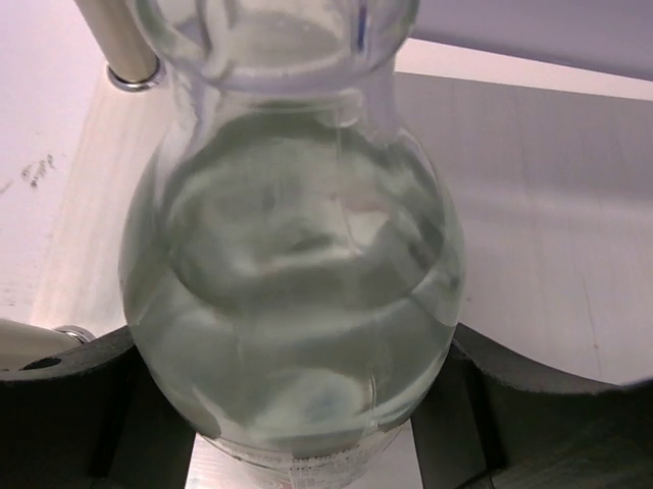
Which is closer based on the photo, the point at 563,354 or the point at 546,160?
the point at 563,354

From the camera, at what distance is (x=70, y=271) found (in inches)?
7.16

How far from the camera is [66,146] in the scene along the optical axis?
27.2 centimetres

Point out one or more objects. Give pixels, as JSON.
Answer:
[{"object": "clear glass bottle", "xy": [297, 295]}]

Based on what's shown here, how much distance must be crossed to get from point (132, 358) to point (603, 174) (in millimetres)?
258

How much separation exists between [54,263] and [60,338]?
46mm

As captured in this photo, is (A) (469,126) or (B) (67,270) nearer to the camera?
(B) (67,270)

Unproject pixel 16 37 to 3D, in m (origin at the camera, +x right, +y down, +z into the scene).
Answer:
(-0.231, -0.158, 0.297)

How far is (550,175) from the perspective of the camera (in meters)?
0.23

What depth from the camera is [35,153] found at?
0.27m

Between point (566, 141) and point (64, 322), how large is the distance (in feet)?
0.93

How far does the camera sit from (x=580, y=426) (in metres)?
0.05

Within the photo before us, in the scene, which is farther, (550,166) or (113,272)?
(550,166)

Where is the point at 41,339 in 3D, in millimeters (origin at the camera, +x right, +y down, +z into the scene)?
(-100, 33, 139)

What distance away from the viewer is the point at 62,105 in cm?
28.2

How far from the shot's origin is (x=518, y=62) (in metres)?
0.33

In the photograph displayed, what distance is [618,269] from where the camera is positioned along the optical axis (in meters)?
0.21
